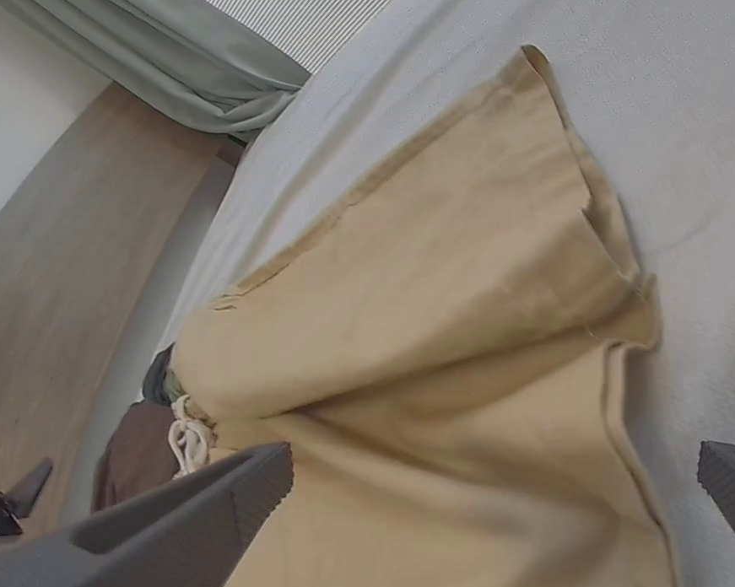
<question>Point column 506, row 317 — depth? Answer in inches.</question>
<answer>5.4</answer>
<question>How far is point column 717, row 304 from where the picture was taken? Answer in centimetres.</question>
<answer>10.4</answer>
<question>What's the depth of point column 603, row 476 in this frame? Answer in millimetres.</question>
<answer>109</answer>
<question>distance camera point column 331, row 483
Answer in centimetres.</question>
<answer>21.9</answer>
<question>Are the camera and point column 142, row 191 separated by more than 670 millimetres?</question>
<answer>yes</answer>
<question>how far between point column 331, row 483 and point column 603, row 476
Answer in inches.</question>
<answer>5.7</answer>
